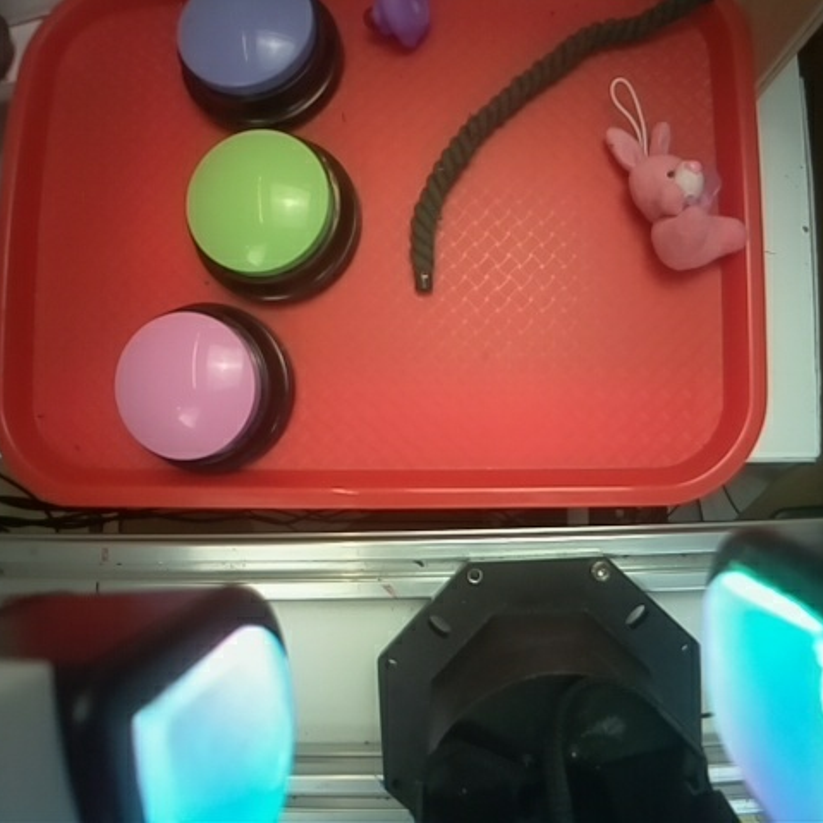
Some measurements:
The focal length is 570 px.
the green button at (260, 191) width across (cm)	6.9
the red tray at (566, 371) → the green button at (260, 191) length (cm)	17.4
